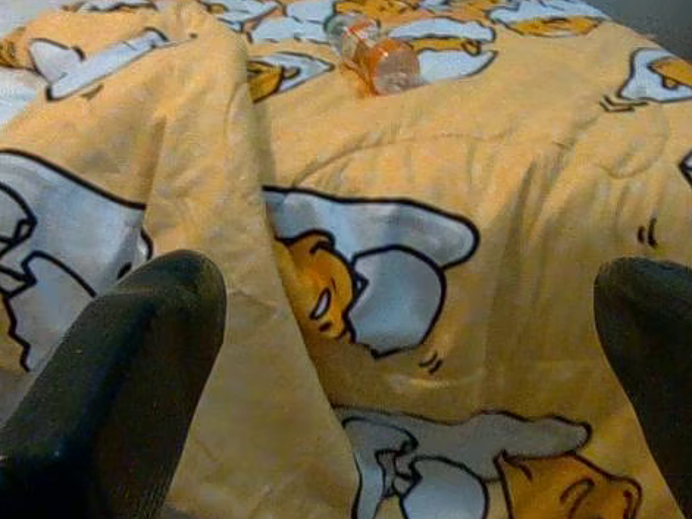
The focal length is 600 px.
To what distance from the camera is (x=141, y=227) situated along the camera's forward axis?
47.1cm

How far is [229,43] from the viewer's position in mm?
561

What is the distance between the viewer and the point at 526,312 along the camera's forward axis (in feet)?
1.676

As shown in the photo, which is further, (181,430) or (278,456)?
(278,456)

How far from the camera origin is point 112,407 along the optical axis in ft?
0.208

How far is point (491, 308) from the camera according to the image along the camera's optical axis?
49.9 centimetres

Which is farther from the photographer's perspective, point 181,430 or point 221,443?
point 221,443

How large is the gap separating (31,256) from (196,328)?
0.484 meters

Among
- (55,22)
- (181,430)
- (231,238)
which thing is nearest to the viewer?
(181,430)

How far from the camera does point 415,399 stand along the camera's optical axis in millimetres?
538

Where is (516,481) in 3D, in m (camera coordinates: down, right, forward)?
(0.223, 0.172, 0.616)

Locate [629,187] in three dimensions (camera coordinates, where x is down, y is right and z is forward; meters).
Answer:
(-0.060, 0.238, 0.495)

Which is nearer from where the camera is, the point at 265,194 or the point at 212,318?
the point at 212,318

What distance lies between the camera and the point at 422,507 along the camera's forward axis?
616mm

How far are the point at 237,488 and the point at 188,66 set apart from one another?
1.153ft

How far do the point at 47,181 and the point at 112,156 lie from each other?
0.184ft

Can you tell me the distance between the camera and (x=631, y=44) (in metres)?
0.700

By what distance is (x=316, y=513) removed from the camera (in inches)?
20.76

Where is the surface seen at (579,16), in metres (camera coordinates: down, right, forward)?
(-0.345, 0.333, 0.826)

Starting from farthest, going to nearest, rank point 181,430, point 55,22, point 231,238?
point 55,22 > point 231,238 > point 181,430

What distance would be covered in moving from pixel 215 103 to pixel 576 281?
0.333m

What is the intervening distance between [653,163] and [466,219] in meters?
0.175

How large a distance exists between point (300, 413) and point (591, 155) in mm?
327
